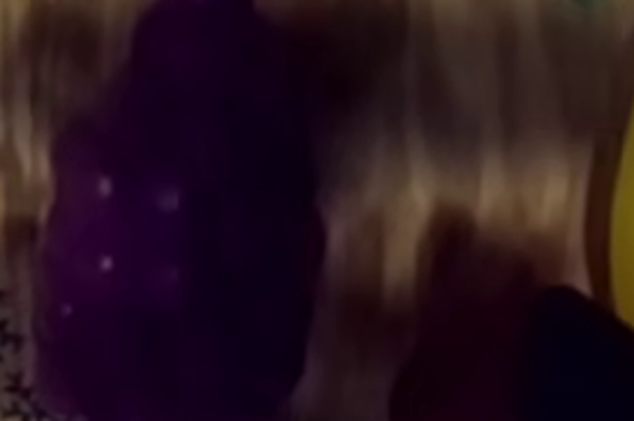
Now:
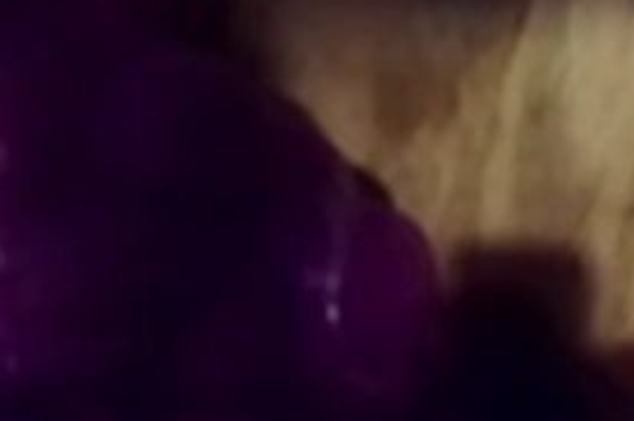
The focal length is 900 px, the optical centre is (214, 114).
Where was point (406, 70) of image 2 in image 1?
[341, 66]
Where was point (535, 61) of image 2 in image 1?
[418, 48]
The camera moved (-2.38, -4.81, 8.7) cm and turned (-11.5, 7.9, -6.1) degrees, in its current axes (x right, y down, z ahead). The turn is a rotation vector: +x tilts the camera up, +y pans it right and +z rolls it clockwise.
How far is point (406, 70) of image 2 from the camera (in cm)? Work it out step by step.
Same point in image 1: (341, 66)
Lens distortion: small
With the camera's turn undone = (341, 66) rotated by (11.5, -7.9, 6.1) degrees = (232, -110)
Parallax in y = -110 - 70 = -180 px
Pixels from centre = -110 - 114 = -224 px
Depth = (focal length * move down - pixels from centre * move ahead) / parallax = (900 * (-4.81) - (-224) * 8.7) / (-180) = (-4329 - (-1948.8)) / (-180) = -2380.2 / (-180) = 13.2 cm
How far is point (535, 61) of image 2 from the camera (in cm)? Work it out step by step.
Same point in image 1: (418, 48)
Lens distortion: too large to triangulate
Estimated depth ~ 12.8 cm
